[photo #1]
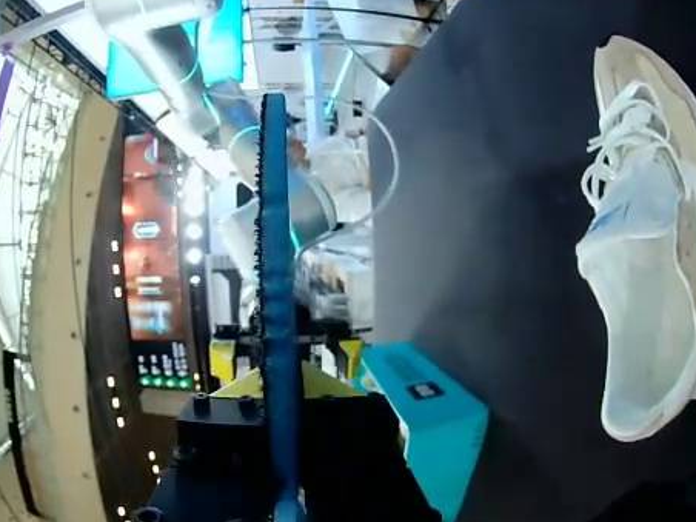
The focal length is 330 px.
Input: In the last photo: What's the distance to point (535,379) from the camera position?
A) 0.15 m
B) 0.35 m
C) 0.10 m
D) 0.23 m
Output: B
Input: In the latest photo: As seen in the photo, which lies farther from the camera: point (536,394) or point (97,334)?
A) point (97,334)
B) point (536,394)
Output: A
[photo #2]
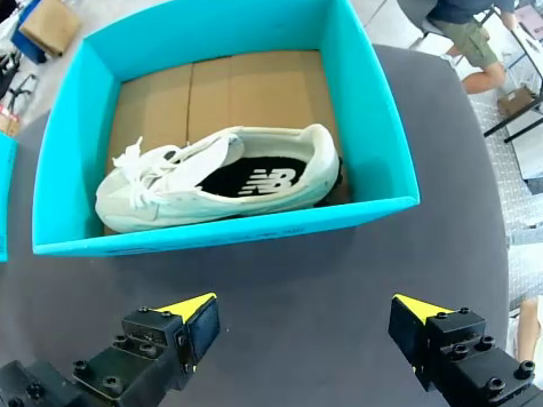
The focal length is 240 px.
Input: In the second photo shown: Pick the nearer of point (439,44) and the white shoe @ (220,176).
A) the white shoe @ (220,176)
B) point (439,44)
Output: A
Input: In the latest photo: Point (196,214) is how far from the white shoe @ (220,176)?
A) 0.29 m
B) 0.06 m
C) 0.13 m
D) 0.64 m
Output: B
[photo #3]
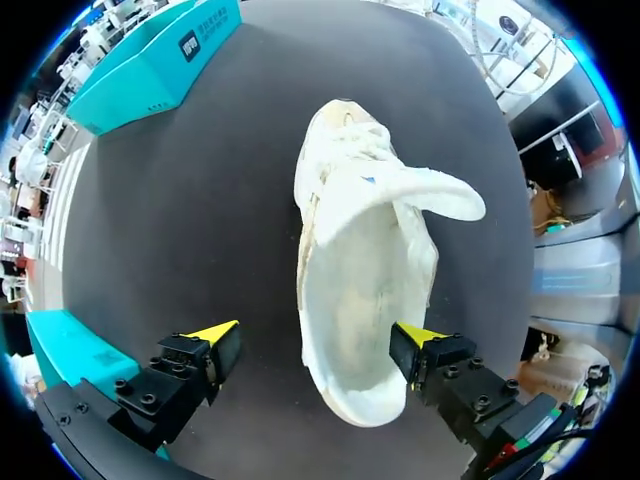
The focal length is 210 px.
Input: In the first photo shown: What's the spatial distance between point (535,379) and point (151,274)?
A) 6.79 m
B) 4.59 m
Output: A
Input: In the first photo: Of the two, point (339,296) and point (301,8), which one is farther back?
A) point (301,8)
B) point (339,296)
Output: B
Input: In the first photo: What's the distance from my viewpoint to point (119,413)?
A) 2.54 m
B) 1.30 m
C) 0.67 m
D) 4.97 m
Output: D
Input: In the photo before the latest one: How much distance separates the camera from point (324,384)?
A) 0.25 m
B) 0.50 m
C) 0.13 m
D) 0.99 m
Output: A
